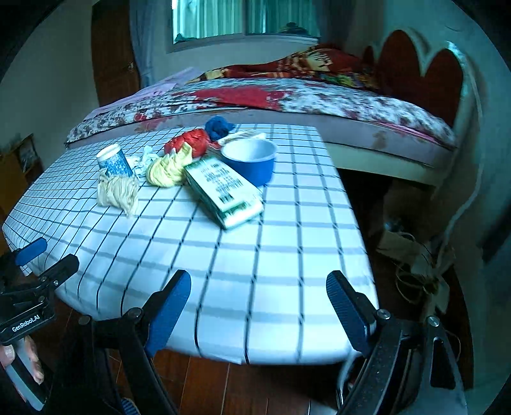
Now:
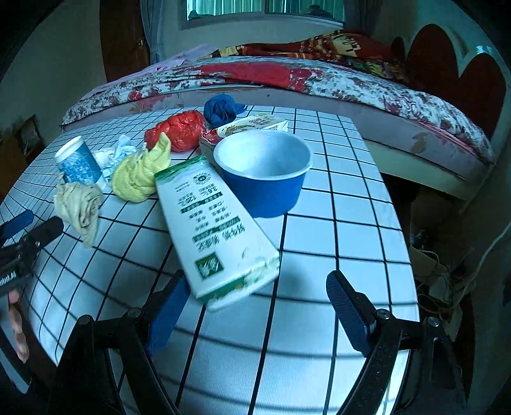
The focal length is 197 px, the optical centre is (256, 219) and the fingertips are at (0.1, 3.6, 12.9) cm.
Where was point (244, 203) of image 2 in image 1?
[241, 174]
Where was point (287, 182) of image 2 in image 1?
[264, 163]
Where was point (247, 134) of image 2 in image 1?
[239, 141]
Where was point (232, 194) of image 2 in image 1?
[234, 171]
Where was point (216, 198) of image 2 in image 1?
[225, 173]
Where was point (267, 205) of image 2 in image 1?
[253, 176]
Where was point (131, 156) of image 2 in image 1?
[162, 158]
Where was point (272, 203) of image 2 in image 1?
[256, 176]
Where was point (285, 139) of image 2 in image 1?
[263, 143]
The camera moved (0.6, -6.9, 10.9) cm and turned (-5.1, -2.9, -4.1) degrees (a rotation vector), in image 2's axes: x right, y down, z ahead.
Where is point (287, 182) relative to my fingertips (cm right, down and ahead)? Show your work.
Same point in image 1: (264, 163)
Lens distortion: small
Corrected for the turn = (264, 163) rotated by (5.1, 2.9, 4.1) degrees = (279, 144)
Shift in y = 144 - 182 = -38 px
Pixels from centre = 144 - 219 = -75 px
Depth = (focal length × move down - pixels from centre × move ahead) / shift = (197 × (-6.9) - (-75) × 10.9) / (-38) = (-1359.3 - (-817.5)) / (-38) = -541.8 / (-38) = 14.3 cm
Right of the camera = (x - centre x) × depth / focal length = (287 - 256) × 14.3 / 197 = 2.3 cm
Down from the camera = (y - centre y) × depth / focal length = (182 - 219) × 14.3 / 197 = -2.7 cm
Offset = (right, down, depth) - fingertips = (2.3, -2.7, 14.3) - (0.1, 3.6, 12.9) = (2.2, -6.3, 1.4) cm
Would closing now pinch that exact spot? no
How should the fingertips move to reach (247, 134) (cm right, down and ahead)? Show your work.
Same point in image 1: (239, 141)
Lens distortion: too large to triangulate
Estimated depth ≈ 17.7 cm
Right of the camera ≈ -0.9 cm
Down from the camera ≈ -8.3 cm
Offset = (right, down, depth) - fingertips = (-0.9, -8.3, 17.7) - (0.1, 3.6, 12.9) = (-1.0, -11.9, 4.8) cm
Would closing now pinch that exact spot? no
